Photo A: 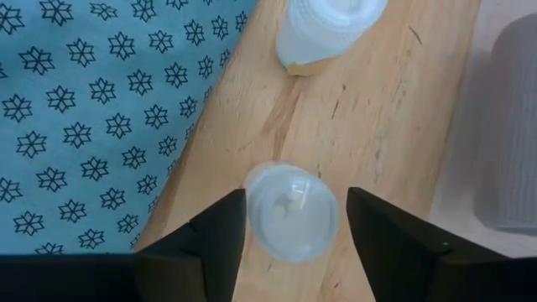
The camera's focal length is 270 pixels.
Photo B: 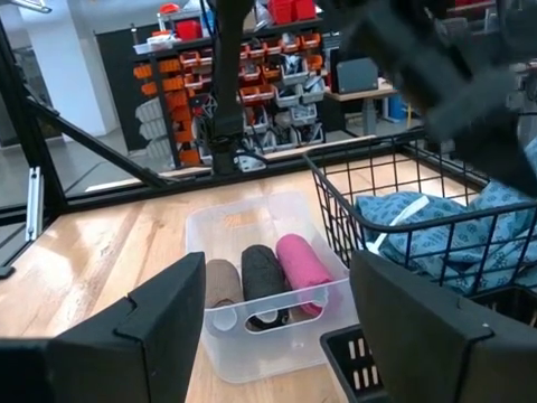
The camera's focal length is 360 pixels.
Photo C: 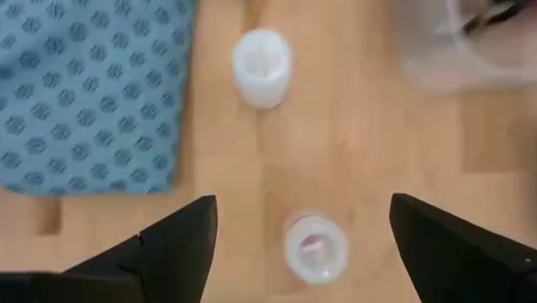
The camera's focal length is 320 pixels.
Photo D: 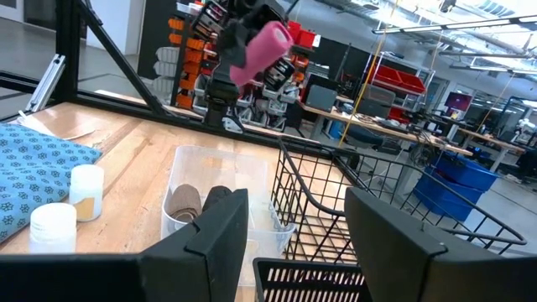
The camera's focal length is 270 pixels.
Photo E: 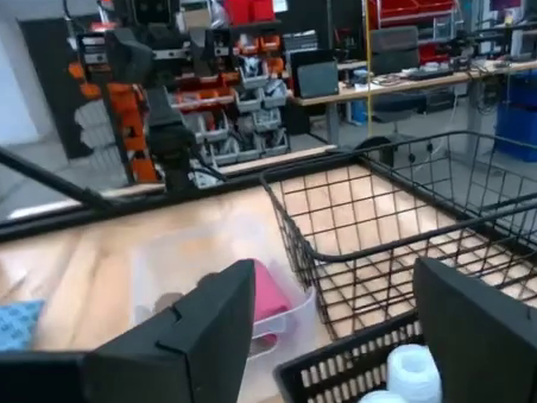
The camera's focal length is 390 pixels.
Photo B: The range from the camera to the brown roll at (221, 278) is 35.0 cm.
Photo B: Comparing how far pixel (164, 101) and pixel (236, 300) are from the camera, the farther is pixel (164, 101).
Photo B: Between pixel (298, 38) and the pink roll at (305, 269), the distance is 217.4 cm.
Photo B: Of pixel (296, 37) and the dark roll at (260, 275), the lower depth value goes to the dark roll at (260, 275).
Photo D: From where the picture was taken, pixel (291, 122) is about 315.4 cm away.
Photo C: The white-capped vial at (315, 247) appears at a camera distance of 17.5 cm.
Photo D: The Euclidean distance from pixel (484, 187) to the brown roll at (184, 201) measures 330.1 cm.
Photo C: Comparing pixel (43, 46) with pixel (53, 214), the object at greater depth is pixel (53, 214).
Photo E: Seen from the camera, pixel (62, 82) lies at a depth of 334.9 cm.
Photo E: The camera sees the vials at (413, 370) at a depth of 24.4 cm.
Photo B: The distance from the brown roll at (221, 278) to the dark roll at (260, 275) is 3.9 cm.
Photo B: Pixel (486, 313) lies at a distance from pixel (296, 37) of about 240.6 cm.
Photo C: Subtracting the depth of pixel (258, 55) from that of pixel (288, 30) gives 6.4 cm.
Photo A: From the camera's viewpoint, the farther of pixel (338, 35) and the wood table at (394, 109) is the wood table at (394, 109).
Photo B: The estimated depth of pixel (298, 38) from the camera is 224.1 cm.
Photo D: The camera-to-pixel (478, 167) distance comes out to 274.9 cm.
